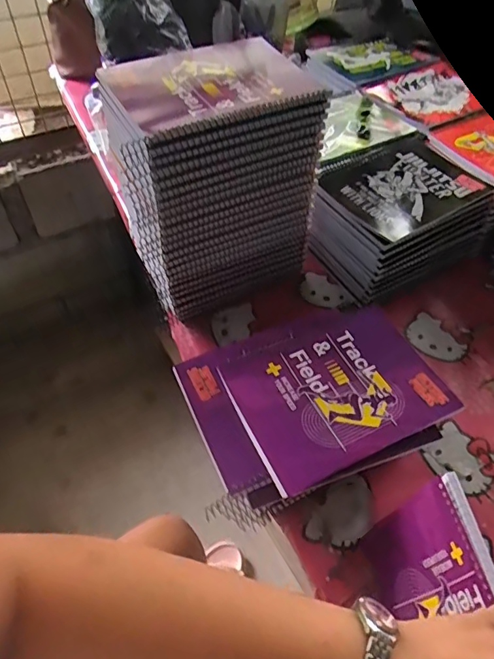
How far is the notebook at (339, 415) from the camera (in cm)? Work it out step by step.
Edge pixels: (251, 442), (420, 355)
Real size ≈ 19.3 cm
Size in the image = √((420 - 251)² + (442 - 355)²) = 190 px
Focal length ≈ 480 px
Depth = focal length · real size / size in the image = 480 · 19.3 / 190 = 48.8 cm
